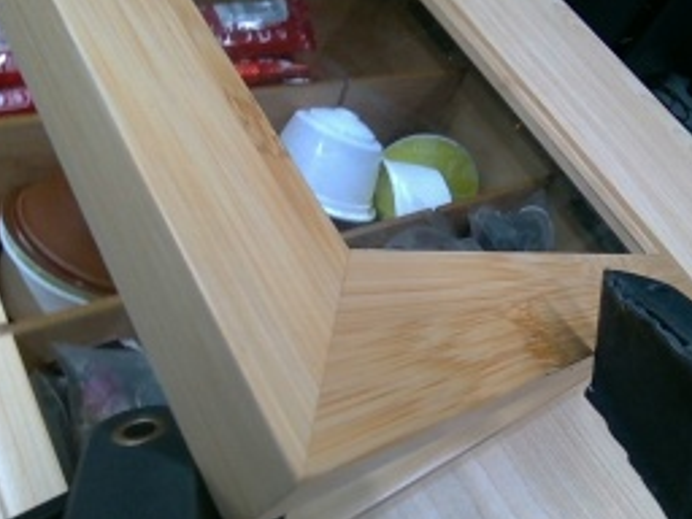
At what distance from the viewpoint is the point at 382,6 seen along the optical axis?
0.311 meters

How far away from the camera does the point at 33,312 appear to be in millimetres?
187

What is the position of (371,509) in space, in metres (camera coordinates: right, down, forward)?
(0.010, 0.095, 0.221)

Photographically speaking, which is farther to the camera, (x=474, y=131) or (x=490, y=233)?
(x=474, y=131)

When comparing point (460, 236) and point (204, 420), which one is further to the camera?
point (460, 236)

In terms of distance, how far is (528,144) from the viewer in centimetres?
26.1

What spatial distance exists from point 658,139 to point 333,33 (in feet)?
0.952

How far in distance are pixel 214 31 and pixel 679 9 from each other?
66.18 inches

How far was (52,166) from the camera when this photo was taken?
8.02 inches

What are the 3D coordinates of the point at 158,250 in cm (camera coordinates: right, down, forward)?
(-2.3, -0.1, 7.4)

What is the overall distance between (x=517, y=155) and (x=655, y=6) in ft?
5.167

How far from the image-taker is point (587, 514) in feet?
0.800

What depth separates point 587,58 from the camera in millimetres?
489

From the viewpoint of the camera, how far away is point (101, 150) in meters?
0.082

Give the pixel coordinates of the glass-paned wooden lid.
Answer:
(239, 285)

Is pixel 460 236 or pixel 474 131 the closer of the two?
pixel 460 236

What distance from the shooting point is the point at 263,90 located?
22.8 centimetres

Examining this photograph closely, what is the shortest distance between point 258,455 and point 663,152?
1.538 ft
